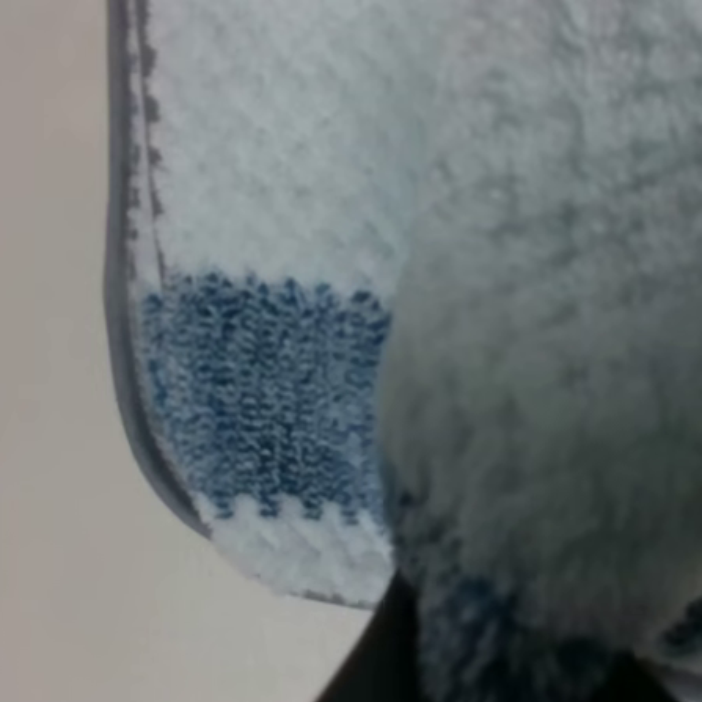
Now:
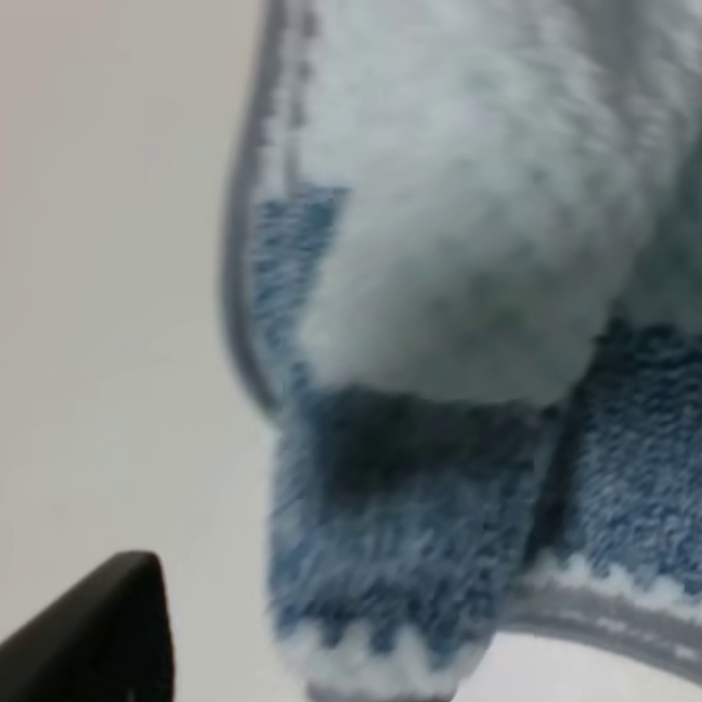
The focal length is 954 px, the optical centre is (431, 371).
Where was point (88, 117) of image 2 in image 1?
out of view
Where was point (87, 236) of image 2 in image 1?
out of view
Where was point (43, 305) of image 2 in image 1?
out of view
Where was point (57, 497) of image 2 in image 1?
[13, 625]
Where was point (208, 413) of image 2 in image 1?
[138, 520]
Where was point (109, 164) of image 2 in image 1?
out of view
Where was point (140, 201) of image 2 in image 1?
[26, 316]
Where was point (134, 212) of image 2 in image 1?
[22, 328]
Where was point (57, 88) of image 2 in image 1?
out of view
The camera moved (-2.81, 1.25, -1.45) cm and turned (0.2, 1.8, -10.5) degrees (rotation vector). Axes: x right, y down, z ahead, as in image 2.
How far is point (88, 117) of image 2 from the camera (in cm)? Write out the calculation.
Match in image 1: out of view, so can't triangulate
Depth ≈ 25.2 cm
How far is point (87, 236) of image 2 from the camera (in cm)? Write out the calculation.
Match in image 1: out of view, so can't triangulate
Depth ≈ 26.0 cm
